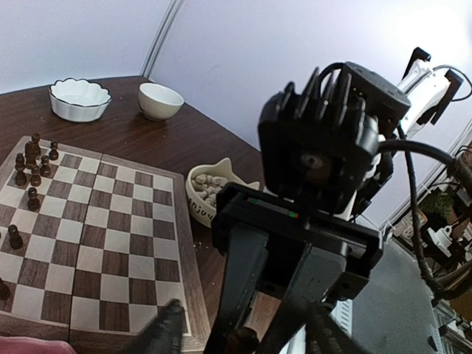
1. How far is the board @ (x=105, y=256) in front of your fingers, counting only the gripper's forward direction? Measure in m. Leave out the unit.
0.117
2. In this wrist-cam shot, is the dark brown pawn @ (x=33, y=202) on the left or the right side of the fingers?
left
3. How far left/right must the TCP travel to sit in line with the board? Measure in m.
left: 0.151
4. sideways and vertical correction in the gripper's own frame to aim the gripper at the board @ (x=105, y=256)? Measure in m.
left: 0.151, down: 0.081
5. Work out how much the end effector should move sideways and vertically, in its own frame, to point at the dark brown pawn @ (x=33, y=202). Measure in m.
left: 0.242, down: 0.020
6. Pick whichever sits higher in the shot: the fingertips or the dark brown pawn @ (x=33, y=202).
the dark brown pawn @ (x=33, y=202)
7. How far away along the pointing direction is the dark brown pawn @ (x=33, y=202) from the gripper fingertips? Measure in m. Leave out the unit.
0.121
